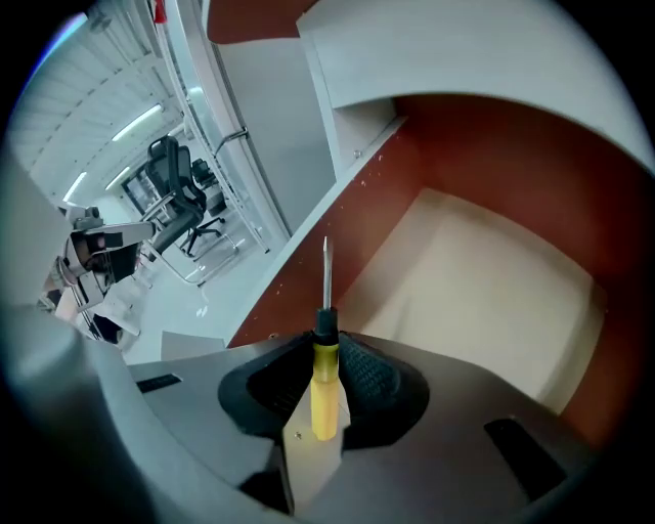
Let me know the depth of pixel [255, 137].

approx. 11.2 inches

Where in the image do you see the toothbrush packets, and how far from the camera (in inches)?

I don't see the toothbrush packets anywhere in the frame.

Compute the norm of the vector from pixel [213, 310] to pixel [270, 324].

approx. 40.6 inches

